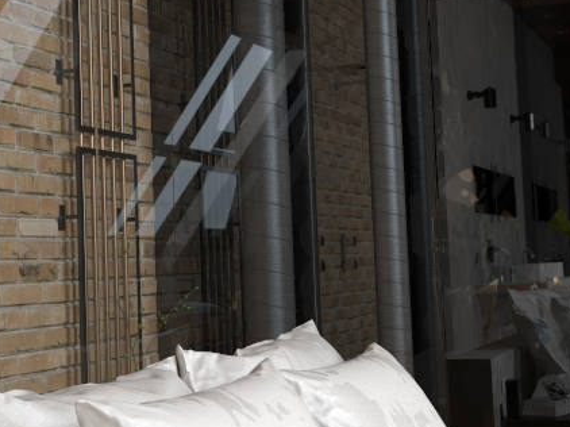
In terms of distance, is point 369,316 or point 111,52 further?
point 369,316

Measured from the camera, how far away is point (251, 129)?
354 cm

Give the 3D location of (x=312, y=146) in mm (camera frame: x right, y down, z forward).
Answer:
(115, -278, 4948)

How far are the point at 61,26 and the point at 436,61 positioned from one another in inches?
97.2

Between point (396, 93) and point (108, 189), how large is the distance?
82.9 inches

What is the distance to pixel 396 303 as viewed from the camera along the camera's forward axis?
455 cm

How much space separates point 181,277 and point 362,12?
77.6 inches

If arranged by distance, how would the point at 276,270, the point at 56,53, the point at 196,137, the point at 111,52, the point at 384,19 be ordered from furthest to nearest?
the point at 384,19
the point at 276,270
the point at 196,137
the point at 111,52
the point at 56,53

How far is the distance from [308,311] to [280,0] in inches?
39.7

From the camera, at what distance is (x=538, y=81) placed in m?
4.62

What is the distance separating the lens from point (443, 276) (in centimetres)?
474

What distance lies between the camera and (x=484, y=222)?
4685 millimetres

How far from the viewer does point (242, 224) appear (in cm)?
343

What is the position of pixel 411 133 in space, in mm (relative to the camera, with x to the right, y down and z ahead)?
(508, -324, 4798)

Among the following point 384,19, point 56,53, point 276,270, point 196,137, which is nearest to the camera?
point 56,53

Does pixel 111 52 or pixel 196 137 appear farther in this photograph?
pixel 196 137

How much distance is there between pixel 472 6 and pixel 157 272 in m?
2.30

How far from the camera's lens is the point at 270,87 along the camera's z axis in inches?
146

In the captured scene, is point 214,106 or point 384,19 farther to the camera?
point 384,19

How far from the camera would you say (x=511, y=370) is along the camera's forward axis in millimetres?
4634

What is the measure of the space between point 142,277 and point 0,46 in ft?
2.40

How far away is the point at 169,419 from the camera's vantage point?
1842mm

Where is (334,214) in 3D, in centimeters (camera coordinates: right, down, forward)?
(20, 0, 491)
